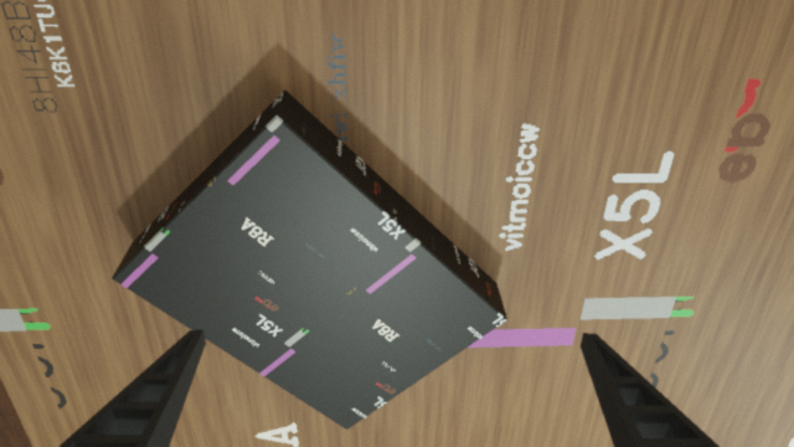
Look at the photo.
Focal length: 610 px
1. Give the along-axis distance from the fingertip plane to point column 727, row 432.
6.6 inches
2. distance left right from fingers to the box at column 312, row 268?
1.5 inches left
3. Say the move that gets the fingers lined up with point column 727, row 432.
8.7 inches right / 8.8 inches down
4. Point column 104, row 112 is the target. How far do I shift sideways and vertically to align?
5.0 inches left / 0.4 inches up
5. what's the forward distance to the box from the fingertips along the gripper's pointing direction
4.6 inches
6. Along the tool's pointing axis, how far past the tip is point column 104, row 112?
5.5 inches
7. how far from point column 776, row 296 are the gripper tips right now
11.4 inches
